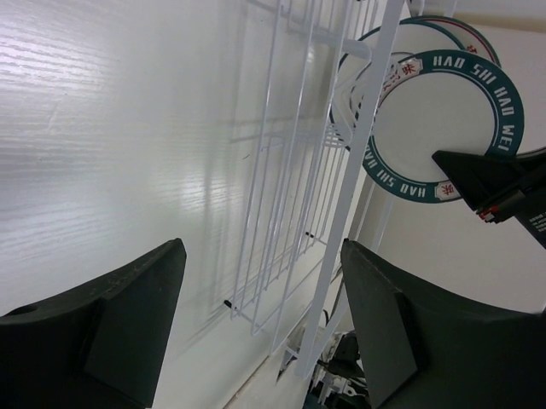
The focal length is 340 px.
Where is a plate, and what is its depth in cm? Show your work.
Location: (448, 100)
Edges: (428, 202), (468, 53)
Size in the image = sqrt((468 - 428)^2 + (202 - 53)^2) = 154 px
Physical size ≈ 17.7 cm
Depth = focal length * physical size / size in the image = 340 * 17.7 / 154 = 39.1 cm
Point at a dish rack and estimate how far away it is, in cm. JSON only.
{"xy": [288, 230], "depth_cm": 48.6}
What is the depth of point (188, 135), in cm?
24.2
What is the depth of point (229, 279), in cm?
37.6
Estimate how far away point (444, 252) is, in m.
1.05
